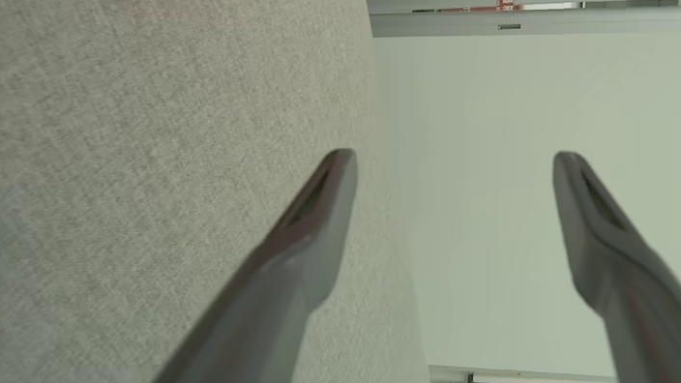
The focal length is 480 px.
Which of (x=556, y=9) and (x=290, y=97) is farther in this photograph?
(x=556, y=9)

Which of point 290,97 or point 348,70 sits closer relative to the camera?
point 290,97

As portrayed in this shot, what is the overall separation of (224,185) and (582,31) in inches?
25.13

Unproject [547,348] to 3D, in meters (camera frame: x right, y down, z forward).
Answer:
(0.512, 0.395, 1.140)

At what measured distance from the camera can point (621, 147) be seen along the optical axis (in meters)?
0.74

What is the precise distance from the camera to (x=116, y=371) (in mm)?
177

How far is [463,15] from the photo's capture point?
2.260ft

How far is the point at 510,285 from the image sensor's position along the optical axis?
3.410 ft

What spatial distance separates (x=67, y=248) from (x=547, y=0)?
678mm

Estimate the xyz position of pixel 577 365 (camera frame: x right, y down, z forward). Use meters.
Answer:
(0.596, 0.447, 1.152)

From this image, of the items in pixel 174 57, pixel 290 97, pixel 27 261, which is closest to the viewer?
pixel 27 261

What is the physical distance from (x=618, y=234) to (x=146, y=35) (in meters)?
0.16

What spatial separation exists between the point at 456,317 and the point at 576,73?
0.70m

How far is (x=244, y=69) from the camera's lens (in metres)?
0.22

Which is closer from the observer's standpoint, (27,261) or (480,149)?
(27,261)

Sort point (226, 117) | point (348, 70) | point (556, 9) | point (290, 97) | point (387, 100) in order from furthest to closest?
1. point (387, 100)
2. point (556, 9)
3. point (348, 70)
4. point (290, 97)
5. point (226, 117)

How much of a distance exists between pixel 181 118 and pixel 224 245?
59 millimetres

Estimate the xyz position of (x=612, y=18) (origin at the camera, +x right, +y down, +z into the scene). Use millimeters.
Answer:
(400, -255, 618)

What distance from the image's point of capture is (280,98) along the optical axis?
252mm

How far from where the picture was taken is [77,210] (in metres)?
0.16

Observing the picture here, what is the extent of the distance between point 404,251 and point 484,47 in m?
0.38

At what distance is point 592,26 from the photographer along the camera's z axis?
2.082 ft

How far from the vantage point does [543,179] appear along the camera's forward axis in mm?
831
